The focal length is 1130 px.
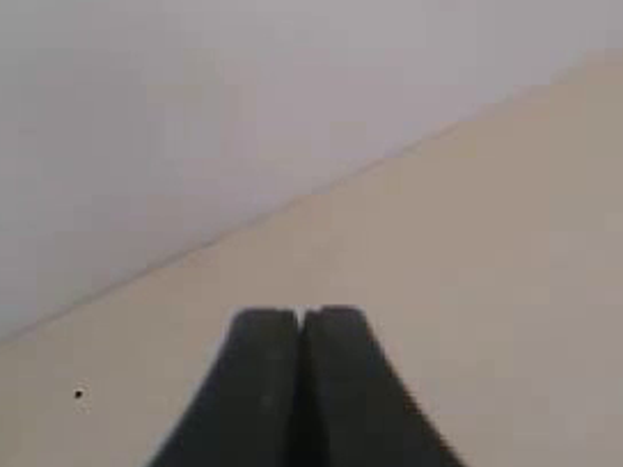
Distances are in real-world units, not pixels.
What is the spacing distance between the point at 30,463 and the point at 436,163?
0.27m

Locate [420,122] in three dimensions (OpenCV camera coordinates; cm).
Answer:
(6.8, -6.9, 69.9)

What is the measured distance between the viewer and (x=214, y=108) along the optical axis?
694 millimetres

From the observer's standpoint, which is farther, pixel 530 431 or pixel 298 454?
pixel 530 431

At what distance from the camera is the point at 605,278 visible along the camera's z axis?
0.50 meters

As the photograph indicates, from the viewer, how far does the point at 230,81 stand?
68.5 centimetres

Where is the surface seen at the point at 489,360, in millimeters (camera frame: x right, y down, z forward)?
(74, 52, 489)

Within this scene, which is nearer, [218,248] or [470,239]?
[470,239]

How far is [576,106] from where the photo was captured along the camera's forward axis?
0.63 metres

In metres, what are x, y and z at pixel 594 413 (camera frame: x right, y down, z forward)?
(0.105, 0.065, 0.436)

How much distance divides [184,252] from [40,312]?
12.0cm

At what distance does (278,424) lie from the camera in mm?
94

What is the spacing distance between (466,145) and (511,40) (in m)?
0.07

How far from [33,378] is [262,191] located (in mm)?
178

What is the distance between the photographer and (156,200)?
0.73 meters

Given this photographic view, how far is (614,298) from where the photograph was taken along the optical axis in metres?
0.48

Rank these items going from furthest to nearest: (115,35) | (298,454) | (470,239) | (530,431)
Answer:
(115,35), (470,239), (530,431), (298,454)

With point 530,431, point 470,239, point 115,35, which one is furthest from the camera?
point 115,35

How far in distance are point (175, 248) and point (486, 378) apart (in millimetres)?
316

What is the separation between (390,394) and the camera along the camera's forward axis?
0.325 feet

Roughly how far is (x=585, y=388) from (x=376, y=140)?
0.951ft

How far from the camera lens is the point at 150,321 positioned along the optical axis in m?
0.66

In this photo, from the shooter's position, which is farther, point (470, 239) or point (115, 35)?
point (115, 35)
